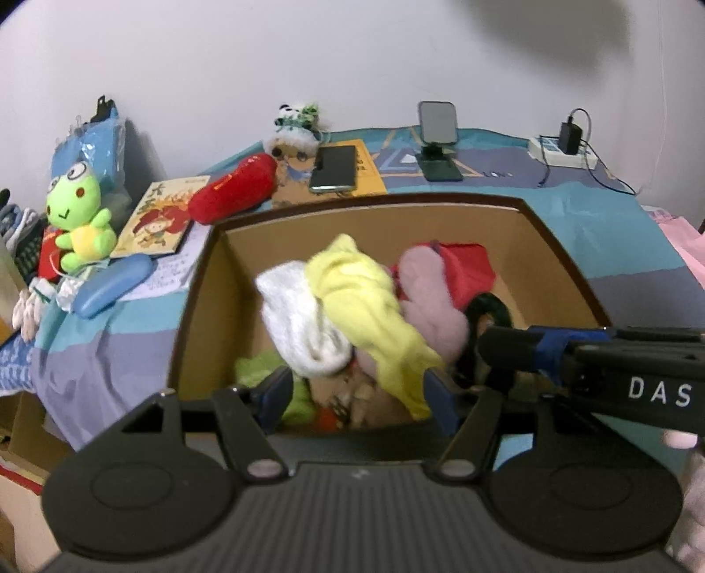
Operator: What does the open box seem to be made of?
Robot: Brown cardboard
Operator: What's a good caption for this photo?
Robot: A robot gripper reaches toward an open box of soft, colourful items on a cluttered table.
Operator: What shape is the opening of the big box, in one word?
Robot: Rectangular
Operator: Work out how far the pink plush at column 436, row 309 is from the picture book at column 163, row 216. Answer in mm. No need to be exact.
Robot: roughly 489 millimetres
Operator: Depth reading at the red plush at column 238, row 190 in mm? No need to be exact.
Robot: roughly 471 millimetres
